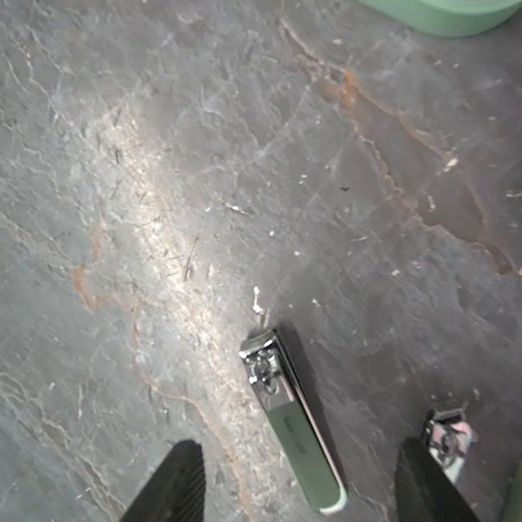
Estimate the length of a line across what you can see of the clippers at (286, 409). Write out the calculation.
True span ≈ 5.7 cm
Endpoints: (255, 336), (332, 513)
Apparent span = √((332 - 255)² + (513 - 336)²) = 193 px
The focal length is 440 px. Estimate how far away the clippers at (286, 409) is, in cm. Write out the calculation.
Distance from the camera = focal length · true span / apparent span = 440 · 5.7 / 193 = 13.0 cm
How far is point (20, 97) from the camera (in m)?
0.14
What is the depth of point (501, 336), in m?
0.13
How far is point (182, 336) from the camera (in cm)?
13.9
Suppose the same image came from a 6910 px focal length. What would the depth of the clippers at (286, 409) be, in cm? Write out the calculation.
Distance from the camera = focal length · true span / apparent span = 6910 · 5.7 / 193 = 204.1 cm
